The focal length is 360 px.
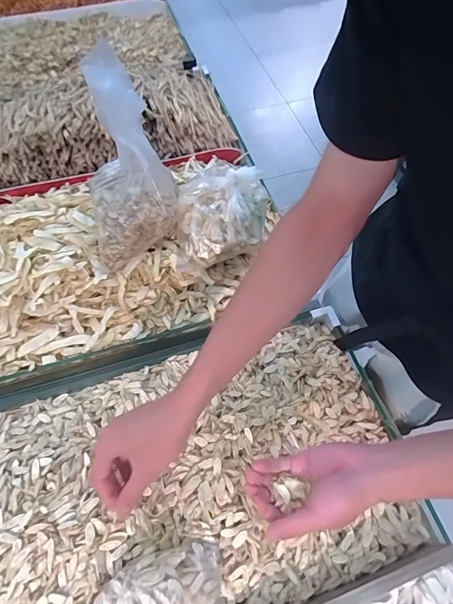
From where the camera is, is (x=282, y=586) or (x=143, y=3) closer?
(x=282, y=586)

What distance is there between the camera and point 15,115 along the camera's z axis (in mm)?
786

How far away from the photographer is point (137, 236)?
1.767 ft

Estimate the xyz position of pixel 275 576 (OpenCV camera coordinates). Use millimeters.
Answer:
(60, 335, 434)

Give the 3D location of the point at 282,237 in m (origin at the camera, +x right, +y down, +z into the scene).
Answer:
(0.056, -0.066, 0.361)

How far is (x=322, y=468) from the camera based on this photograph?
0.374 meters

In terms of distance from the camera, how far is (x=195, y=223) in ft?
1.853

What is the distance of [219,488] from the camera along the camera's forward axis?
42.3 centimetres

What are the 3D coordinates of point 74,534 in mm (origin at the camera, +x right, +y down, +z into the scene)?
(-175, 267, 409)

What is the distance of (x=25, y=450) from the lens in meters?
0.498

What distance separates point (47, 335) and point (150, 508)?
324mm

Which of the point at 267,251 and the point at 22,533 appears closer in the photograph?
the point at 267,251

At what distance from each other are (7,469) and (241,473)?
320mm

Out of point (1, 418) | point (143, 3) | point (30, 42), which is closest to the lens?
point (1, 418)

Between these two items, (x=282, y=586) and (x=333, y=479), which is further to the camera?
(x=282, y=586)

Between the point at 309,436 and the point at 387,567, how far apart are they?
173 millimetres

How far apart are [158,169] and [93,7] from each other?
1030 millimetres

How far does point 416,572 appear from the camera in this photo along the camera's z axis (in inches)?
15.95

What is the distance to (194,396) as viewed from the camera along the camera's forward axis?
355 millimetres

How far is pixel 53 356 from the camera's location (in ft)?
1.921

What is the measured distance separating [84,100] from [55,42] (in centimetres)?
48.0

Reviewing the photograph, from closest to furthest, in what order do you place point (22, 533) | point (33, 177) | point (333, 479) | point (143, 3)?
1. point (333, 479)
2. point (22, 533)
3. point (33, 177)
4. point (143, 3)

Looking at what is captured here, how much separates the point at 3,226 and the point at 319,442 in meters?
0.625
